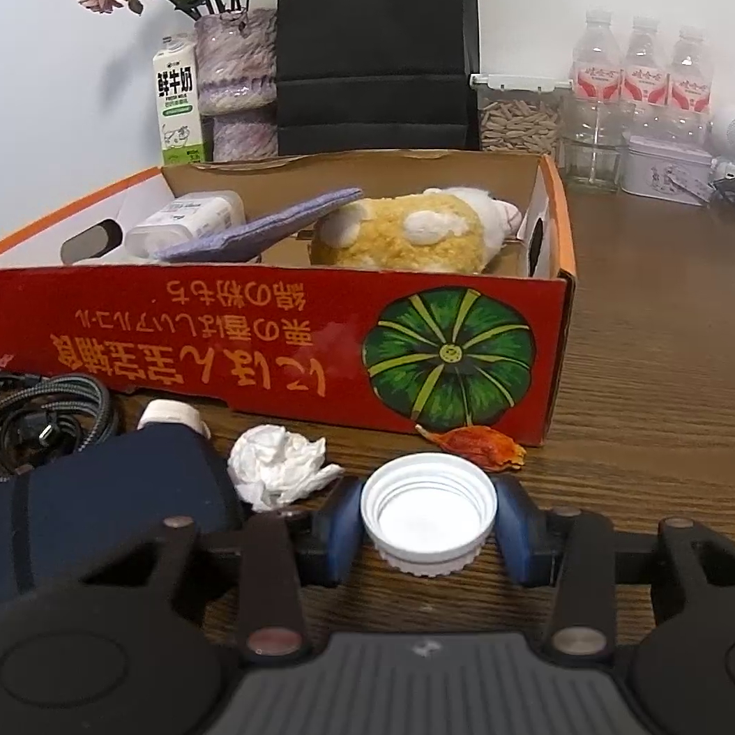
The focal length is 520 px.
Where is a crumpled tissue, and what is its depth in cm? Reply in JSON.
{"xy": [282, 466], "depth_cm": 16.7}
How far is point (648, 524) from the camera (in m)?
0.16
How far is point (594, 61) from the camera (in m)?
0.55
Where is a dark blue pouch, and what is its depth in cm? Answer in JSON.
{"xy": [65, 519], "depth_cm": 12.4}
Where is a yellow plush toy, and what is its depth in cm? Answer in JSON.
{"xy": [407, 240], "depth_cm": 26.8}
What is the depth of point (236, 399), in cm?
20.8
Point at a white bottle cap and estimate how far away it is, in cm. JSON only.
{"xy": [428, 512], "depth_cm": 13.3}
